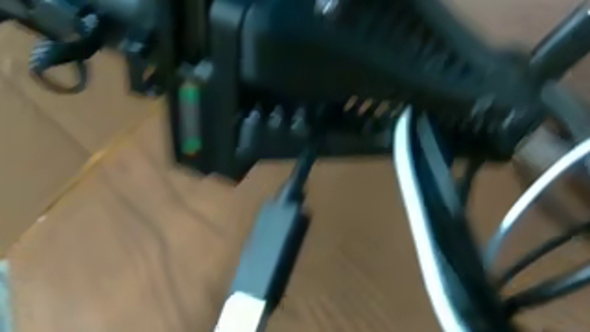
### Which of the surface at (52, 329) and the surface at (454, 288) is at the greater distance from the camera? Answer in a sentence.
The farther one is the surface at (52, 329).

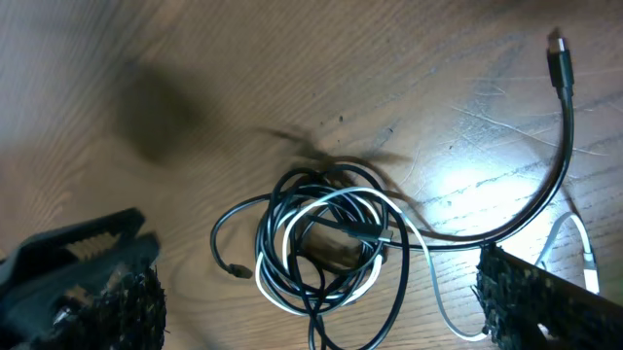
### Which of the surface at (343, 34) and the surface at (213, 39) is at the greater distance from the camera? Answer in a sentence.
The farther one is the surface at (213, 39).

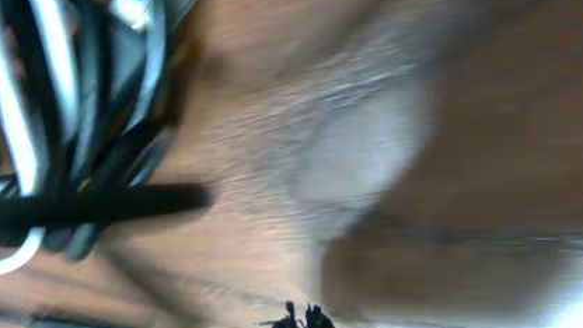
### Which of the surface at (35, 159) and the surface at (506, 313) is at the greater distance from the camera? Answer in a sentence.
The farther one is the surface at (35, 159).

